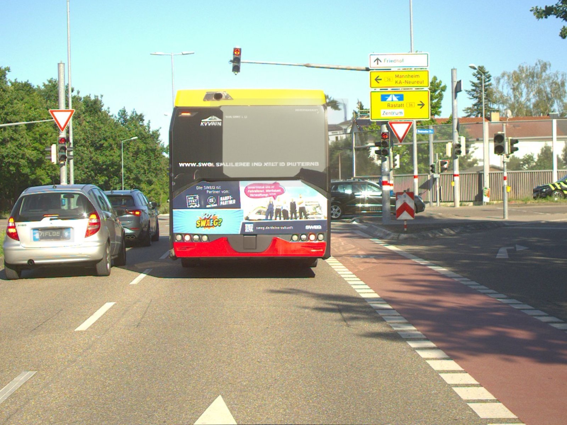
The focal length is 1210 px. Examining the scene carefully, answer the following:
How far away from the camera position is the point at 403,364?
10542 millimetres

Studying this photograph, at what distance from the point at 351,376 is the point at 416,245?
771 inches

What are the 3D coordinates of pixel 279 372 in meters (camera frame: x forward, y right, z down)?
(10.07, -0.04, 1.32)

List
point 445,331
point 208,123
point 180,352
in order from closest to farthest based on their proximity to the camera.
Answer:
point 180,352 < point 445,331 < point 208,123

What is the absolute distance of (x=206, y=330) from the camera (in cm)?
1288

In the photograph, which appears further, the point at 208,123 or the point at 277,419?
the point at 208,123

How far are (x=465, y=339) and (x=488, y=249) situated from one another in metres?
16.0

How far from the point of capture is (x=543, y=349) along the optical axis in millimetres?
11551

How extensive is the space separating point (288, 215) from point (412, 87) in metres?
22.4

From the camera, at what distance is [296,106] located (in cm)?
1890

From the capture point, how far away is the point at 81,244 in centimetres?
2018

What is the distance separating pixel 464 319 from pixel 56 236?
28.9ft

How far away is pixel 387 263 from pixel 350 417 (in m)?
15.3

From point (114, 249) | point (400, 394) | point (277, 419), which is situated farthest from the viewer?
point (114, 249)

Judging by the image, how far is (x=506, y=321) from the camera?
1399 centimetres

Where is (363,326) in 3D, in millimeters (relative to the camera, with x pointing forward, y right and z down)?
(13319, 879, 1239)

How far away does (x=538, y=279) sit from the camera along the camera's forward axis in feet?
64.3

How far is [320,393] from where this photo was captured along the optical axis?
906 cm

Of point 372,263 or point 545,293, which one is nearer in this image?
point 545,293

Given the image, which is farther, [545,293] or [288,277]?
[288,277]

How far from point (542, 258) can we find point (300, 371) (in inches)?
623

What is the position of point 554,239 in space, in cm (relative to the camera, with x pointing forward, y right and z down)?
(3189, 710, 70)

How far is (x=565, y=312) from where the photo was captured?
48.7 feet
